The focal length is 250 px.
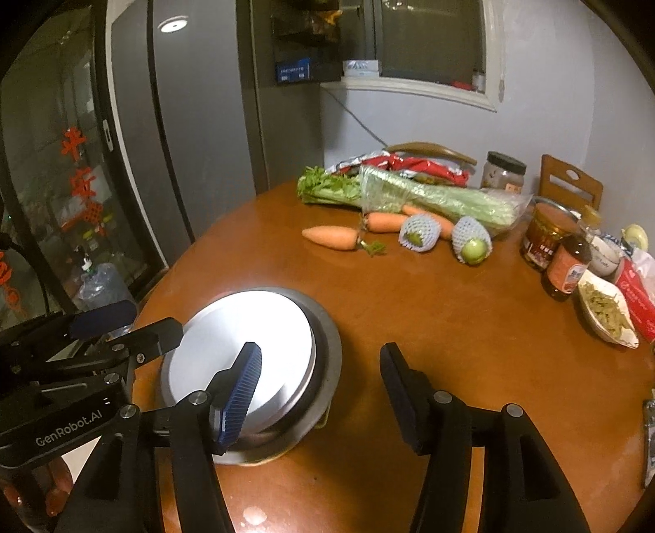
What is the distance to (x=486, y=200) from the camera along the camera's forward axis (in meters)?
0.359

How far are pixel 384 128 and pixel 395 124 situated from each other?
65 mm

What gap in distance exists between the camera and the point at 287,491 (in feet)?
0.449

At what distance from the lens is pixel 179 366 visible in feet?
0.458

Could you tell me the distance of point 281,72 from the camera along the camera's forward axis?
728 mm

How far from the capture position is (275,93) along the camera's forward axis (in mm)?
805

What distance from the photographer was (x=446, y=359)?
8.95 inches

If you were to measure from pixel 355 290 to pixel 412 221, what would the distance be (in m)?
0.140

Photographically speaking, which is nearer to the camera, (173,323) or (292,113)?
(173,323)

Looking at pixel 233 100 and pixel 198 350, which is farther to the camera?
pixel 233 100

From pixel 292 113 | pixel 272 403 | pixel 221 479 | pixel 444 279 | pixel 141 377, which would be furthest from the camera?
pixel 292 113

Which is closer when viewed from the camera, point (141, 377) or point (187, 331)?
point (187, 331)

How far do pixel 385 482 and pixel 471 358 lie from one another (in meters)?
0.153

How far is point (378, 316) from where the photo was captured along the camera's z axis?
276mm

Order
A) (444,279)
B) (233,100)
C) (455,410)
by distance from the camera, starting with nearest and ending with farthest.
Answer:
(455,410) → (444,279) → (233,100)

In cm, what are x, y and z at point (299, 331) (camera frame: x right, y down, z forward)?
(-1.7, 3.9, 15.1)

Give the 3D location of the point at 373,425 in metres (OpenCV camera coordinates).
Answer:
(0.039, 0.133, 0.181)

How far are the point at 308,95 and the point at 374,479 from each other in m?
1.351

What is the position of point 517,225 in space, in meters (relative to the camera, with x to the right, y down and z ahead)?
(0.421, -0.097, 0.446)

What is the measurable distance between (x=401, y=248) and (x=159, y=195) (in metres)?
1.276

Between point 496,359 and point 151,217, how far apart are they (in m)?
1.650

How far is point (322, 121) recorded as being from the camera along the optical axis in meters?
1.250

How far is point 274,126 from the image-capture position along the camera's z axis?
87.2 cm
